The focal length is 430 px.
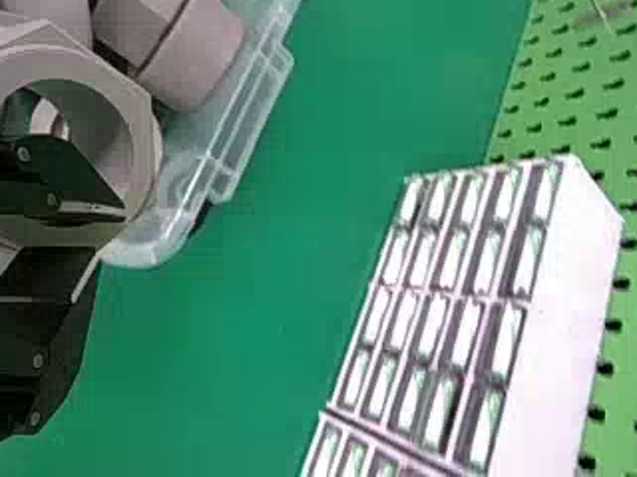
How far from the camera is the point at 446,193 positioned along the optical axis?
0.541 meters

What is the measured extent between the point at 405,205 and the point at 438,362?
0.213 meters

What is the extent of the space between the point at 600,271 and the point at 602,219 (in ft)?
0.190

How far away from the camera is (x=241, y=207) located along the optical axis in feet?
1.540

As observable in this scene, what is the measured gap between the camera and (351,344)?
54.8 cm

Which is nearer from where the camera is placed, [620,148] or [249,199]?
[249,199]

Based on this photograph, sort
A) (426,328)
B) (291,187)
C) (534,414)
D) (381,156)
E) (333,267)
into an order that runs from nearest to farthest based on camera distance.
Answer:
(534,414) < (426,328) < (291,187) < (333,267) < (381,156)

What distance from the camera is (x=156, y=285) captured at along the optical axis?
16.19 inches

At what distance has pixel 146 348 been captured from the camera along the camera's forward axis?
404mm

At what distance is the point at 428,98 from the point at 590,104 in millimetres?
227

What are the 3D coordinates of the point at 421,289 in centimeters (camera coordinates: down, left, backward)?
(5.9, -11.9, -50.9)

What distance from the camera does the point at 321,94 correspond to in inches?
21.12

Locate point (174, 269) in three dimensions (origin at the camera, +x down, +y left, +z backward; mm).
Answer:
(31, 144, -423)

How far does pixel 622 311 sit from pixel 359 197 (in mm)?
324

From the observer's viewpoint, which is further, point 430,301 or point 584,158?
point 584,158

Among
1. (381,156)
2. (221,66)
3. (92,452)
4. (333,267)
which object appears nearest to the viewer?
(221,66)

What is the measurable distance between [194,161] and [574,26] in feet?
2.362

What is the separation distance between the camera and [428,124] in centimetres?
65.4

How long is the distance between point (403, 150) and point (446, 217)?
0.142 metres

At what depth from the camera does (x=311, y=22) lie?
0.528m

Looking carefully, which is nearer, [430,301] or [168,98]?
[168,98]

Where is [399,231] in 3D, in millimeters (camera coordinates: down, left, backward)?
(-9, -105, -574)

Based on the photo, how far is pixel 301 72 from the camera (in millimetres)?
520
